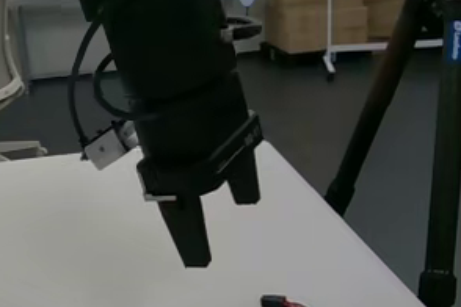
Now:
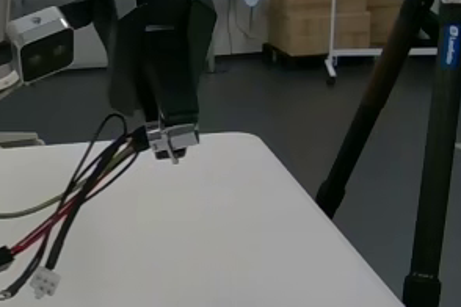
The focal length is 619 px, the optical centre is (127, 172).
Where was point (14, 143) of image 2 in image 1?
[18, 153]
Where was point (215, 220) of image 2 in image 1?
[229, 225]
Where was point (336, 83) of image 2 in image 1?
[335, 79]
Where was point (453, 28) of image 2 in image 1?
[458, 24]
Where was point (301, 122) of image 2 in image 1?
[303, 120]
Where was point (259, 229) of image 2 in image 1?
[273, 233]
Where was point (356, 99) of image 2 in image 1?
[357, 94]
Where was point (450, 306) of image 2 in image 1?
out of view
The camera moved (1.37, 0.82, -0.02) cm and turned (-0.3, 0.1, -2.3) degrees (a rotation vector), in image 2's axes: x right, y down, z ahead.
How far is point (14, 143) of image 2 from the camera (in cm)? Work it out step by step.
Same point in image 1: (18, 153)
Lens distortion: small
Corrected for the turn = (18, 153) rotated by (0.3, -0.1, 2.3) degrees = (18, 145)
Shift in x = 18 - 14 = 4 px, too small to triangulate
Estimated depth: about 301.5 cm
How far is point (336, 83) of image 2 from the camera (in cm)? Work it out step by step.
Same point in image 1: (335, 79)
Lens distortion: small
Corrected for the turn = (335, 79) rotated by (0.3, -0.1, 2.3) degrees = (338, 84)
Shift in x = 338 - 336 = 2 px, too small to triangulate
Estimated depth: about 443.0 cm
